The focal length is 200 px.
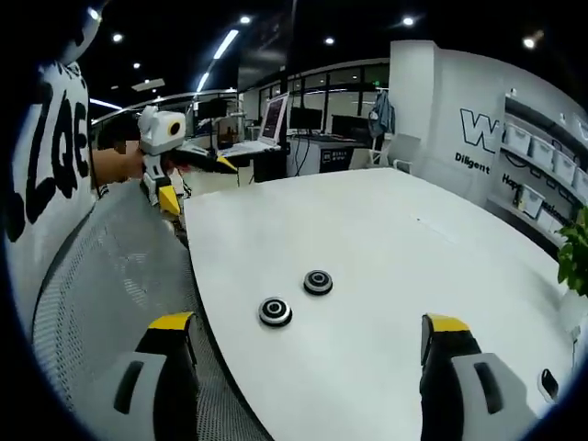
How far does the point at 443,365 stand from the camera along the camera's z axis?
0.048m

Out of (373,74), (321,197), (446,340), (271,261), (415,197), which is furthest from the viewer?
(373,74)

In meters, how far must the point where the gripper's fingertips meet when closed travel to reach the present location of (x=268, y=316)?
0.124

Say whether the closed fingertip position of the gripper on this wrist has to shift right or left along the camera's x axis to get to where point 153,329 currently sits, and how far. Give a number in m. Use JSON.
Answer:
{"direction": "left", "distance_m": 0.085}

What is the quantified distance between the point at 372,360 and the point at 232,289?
22.8cm

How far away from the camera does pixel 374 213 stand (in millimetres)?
540

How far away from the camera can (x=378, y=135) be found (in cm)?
220.4

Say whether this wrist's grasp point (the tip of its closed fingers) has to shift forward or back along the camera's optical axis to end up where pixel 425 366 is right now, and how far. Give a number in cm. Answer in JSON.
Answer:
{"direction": "back", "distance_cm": 6.8}

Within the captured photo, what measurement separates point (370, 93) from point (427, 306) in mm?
3731

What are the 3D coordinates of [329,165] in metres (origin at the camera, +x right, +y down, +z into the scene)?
(0.316, -0.734, 2.281)

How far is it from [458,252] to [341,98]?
3.976 meters

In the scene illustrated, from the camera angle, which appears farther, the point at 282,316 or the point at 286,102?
the point at 286,102

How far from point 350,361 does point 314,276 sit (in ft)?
0.464

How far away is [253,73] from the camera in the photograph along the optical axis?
653mm

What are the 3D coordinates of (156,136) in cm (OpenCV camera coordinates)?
(-21.4, -13.1, 20.1)

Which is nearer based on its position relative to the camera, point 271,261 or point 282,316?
point 282,316

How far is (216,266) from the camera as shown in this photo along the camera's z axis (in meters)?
0.322

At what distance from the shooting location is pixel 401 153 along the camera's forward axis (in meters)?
2.121

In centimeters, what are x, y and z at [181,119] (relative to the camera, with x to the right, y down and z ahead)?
(-18.9, -16.5, 22.5)

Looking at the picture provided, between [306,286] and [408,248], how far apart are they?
26.4cm

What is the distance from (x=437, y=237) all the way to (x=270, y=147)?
0.692m

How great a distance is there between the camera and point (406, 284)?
304 millimetres

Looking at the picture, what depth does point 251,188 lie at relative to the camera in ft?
2.159

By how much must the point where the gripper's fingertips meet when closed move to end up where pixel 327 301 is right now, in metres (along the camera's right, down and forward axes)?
(0.032, 0.051, 0.149)

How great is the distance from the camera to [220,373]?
0.176 metres

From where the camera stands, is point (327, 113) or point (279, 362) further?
point (327, 113)

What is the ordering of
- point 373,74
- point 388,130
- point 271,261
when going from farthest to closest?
1. point 373,74
2. point 388,130
3. point 271,261
